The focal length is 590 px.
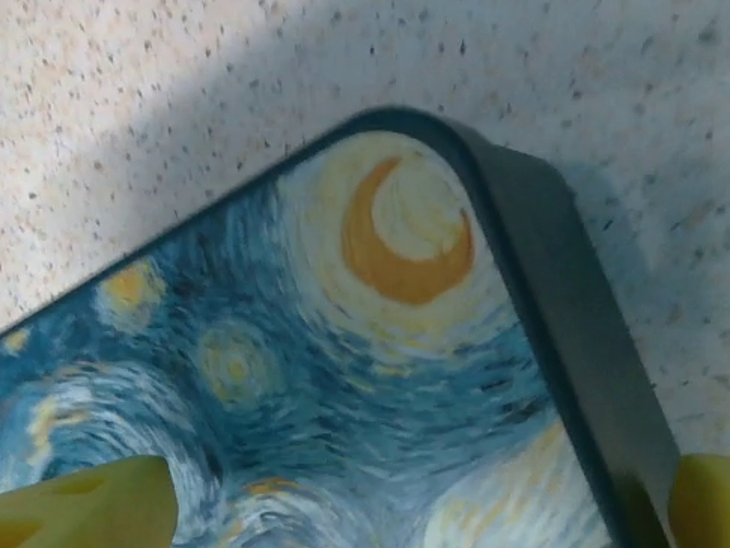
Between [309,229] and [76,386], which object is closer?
[309,229]

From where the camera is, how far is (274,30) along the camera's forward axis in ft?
0.575

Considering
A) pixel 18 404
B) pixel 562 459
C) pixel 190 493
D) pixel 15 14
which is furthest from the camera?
pixel 15 14

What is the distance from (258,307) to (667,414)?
0.333ft

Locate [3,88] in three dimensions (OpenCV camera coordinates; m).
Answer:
(-0.142, -0.073, 0.240)

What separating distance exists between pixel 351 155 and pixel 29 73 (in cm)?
20.5

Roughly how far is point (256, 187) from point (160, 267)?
0.024 meters

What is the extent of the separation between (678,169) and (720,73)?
0.072 ft

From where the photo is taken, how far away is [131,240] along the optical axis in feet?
0.706

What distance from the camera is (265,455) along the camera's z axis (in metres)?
0.096

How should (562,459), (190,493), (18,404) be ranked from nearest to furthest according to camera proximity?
(562,459), (190,493), (18,404)

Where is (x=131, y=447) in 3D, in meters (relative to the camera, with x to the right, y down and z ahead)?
(-0.043, 0.032, 0.112)

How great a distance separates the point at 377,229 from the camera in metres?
0.081

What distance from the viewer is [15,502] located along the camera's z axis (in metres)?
0.080

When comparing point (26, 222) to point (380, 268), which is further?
point (26, 222)

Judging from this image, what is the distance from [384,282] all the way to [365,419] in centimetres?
2.1

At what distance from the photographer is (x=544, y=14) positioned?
0.451ft

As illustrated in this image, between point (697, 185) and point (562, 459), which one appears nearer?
point (562, 459)

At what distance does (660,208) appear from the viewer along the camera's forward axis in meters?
0.130

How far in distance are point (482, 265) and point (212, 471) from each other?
0.198ft

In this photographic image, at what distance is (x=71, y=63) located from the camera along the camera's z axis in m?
0.220

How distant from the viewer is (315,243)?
0.087 metres

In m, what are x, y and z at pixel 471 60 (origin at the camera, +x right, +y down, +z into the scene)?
(0.027, -0.054, 0.147)
